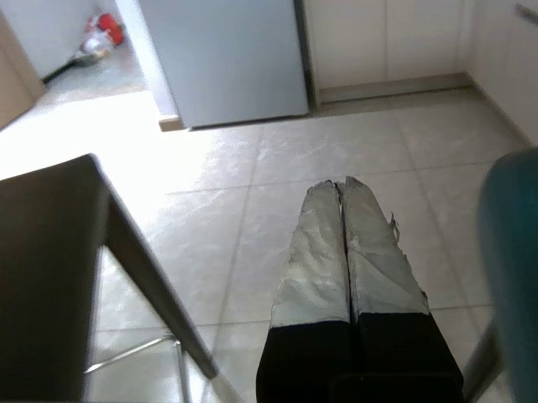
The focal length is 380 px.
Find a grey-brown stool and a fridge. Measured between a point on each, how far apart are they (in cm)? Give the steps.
Grey-brown stool: pixel (7, 279), depth ≈ 32.0 cm
Fridge: pixel (228, 58), depth ≈ 168.0 cm
Offset across the image ≈ 75.5 cm
Depth offset = 168.0 − 32.0 = 136.0 cm
Total distance = √(offset across the image² + depth offset²) = √(75.5² + 136.0²) = 155.6 cm
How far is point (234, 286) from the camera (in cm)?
106.2
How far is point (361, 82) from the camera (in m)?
1.782
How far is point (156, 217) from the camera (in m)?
1.346
